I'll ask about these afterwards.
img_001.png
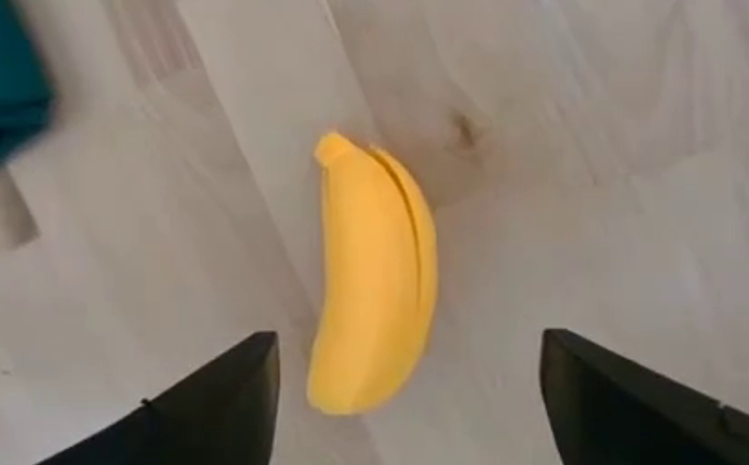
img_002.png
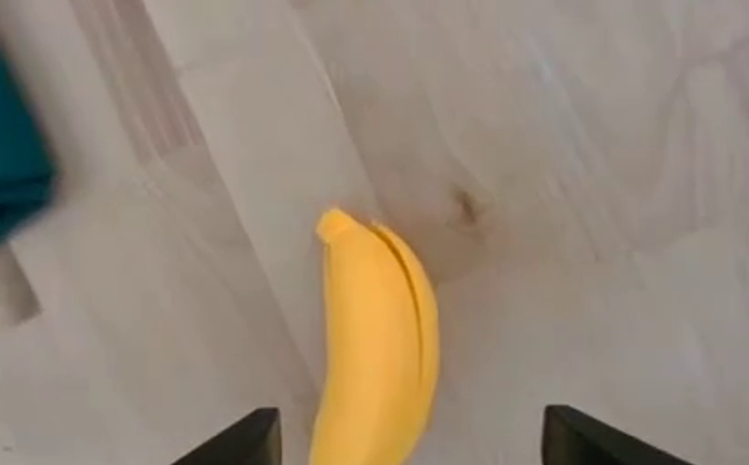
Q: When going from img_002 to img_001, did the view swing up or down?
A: down
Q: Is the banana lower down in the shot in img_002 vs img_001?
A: yes
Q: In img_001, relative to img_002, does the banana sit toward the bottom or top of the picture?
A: top
